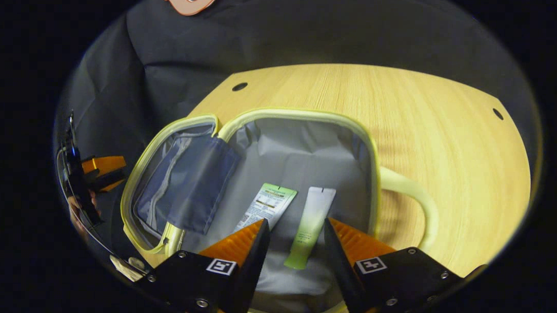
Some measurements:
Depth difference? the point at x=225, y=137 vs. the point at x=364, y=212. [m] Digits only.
0.069
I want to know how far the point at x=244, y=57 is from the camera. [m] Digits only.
0.450
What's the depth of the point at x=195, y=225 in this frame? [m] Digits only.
0.177
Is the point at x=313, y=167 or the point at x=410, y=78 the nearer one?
point at x=313, y=167
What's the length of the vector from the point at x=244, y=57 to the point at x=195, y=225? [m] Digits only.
0.548
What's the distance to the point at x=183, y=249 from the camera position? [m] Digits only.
0.172
